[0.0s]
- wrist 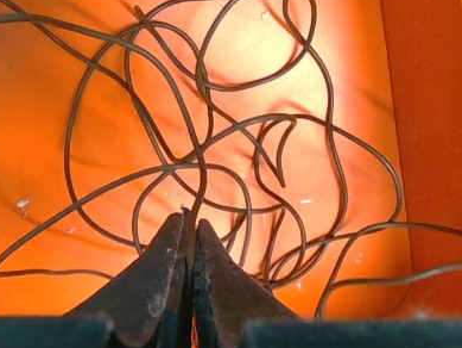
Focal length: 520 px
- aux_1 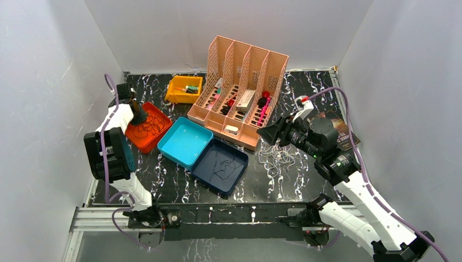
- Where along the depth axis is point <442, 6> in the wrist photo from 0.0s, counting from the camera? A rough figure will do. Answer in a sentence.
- From the lens, point <442, 6> in the wrist photo from 0.0s is about 6 inches away.
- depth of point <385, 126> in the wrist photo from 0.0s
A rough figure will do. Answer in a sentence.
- Point <385, 126> in the wrist photo from 0.0s sits 8 inches from the camera.
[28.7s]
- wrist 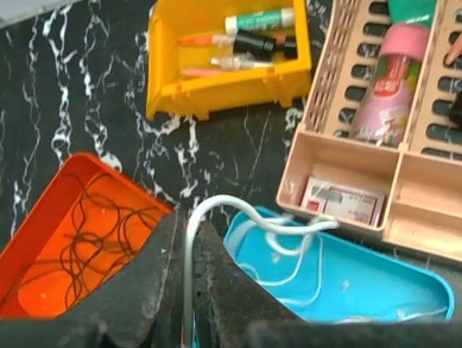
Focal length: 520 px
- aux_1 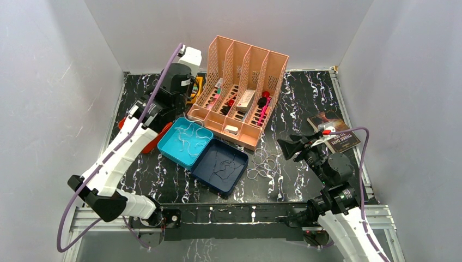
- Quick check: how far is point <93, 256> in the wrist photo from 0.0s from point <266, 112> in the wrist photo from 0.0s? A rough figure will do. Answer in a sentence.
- distance from point <93, 256> in the wrist photo from 0.0s to point <266, 112> in the wrist photo from 0.0s is roughly 4 inches
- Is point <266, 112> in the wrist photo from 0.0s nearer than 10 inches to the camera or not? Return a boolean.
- True
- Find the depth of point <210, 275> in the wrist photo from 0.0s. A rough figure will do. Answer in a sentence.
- The estimated depth of point <210, 275> in the wrist photo from 0.0s from the camera is 4 inches.
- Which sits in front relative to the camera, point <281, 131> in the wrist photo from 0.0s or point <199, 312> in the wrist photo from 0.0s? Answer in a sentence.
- Weighing point <281, 131> in the wrist photo from 0.0s against point <199, 312> in the wrist photo from 0.0s for camera distance, the nearer is point <199, 312> in the wrist photo from 0.0s.
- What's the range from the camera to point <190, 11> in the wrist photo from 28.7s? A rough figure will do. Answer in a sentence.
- The depth of point <190, 11> in the wrist photo from 28.7s is 21 inches.
